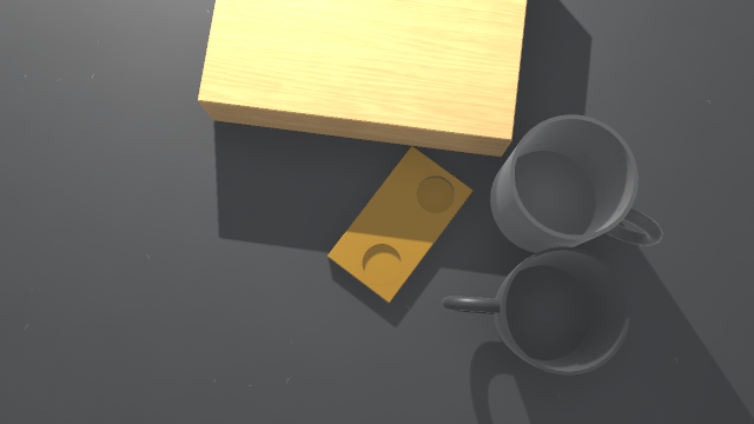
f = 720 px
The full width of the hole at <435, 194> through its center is 30 millimeters.
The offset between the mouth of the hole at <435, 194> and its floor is 7 millimeters.
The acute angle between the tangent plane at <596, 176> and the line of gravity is 0 deg.
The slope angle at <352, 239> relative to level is 0 deg.
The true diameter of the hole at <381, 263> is 30 millimeters.
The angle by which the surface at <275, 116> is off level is 89 deg.
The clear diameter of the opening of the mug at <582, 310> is 82 millimeters.
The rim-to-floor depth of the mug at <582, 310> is 68 millimeters.
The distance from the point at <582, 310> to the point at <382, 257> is 161 millimeters.
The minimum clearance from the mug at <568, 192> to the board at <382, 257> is 15 millimeters.
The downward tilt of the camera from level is 81 deg.
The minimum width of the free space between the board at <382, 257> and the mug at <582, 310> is 38 millimeters.
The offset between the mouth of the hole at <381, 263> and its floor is 3 millimeters.
